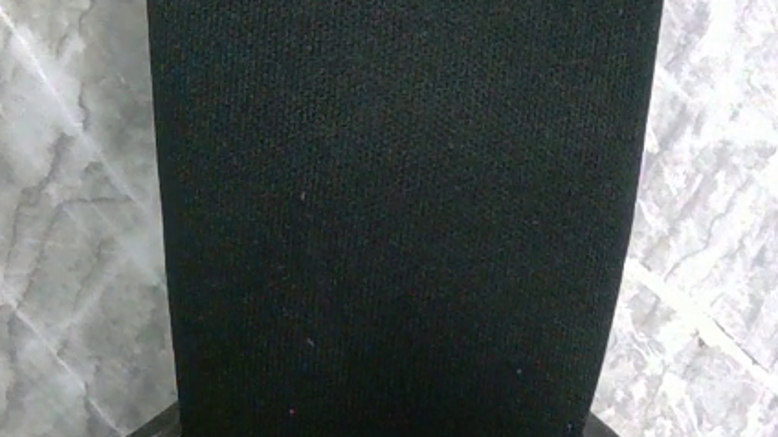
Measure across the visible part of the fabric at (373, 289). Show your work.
Actual span ≈ 6.1 cm
Endpoints: (169, 289), (617, 289)
Span in pixels = 617 − 169 = 448 px
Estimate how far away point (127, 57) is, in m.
0.138
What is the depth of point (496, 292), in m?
0.108
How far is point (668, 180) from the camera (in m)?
0.178
